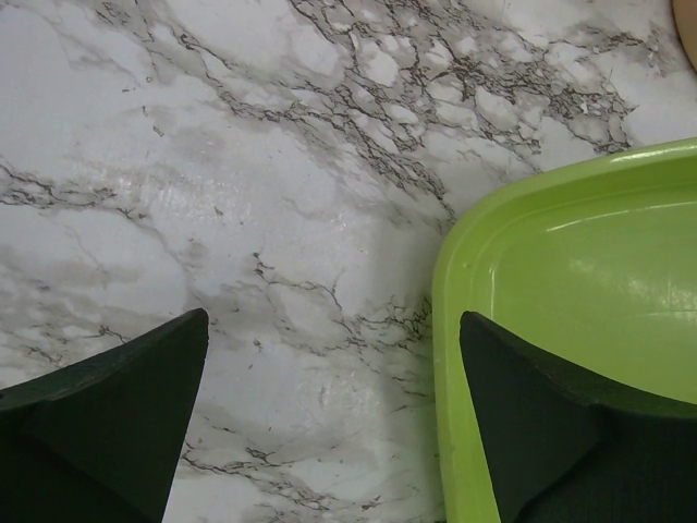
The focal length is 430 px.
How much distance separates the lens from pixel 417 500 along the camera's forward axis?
0.988 feet

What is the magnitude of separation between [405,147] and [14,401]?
254 millimetres

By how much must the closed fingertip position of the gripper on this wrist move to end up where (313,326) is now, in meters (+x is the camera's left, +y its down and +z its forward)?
(0.018, 0.019, 0.121)

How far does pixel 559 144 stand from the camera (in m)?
0.327

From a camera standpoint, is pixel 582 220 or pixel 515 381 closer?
pixel 515 381

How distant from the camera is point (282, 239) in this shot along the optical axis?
0.262 m

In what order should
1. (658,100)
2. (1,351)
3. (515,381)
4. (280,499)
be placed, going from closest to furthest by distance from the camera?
(515,381), (1,351), (280,499), (658,100)

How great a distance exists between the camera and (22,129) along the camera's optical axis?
0.216 m

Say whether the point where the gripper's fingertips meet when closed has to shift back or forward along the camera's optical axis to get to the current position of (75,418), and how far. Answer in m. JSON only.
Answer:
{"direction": "back", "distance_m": 0.072}

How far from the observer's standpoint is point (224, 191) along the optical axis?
0.250 meters

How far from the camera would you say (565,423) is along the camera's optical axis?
3.01 inches

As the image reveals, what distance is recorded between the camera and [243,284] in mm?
256

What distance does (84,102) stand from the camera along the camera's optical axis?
22.4 cm

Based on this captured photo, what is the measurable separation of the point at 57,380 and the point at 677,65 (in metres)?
0.481

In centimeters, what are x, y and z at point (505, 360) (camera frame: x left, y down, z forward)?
(-3.8, 2.3, 10.5)

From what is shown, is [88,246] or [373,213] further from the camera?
[373,213]

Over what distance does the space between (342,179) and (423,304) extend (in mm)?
101

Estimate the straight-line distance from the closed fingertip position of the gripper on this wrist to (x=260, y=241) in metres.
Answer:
0.124

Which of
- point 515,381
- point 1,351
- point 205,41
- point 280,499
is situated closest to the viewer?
point 515,381

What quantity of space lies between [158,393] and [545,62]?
0.342 metres

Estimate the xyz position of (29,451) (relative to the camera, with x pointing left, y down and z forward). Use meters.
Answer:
(0.051, 0.029, 0.067)

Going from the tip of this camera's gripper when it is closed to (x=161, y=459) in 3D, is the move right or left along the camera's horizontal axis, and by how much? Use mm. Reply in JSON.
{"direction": "left", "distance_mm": 44}

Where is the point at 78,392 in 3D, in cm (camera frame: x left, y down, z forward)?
(5.1, 2.3, 7.8)

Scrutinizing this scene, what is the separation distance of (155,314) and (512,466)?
20.6 cm

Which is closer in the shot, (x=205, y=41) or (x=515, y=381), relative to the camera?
(x=515, y=381)

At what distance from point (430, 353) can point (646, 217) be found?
158mm

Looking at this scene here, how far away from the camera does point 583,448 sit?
7.1 cm
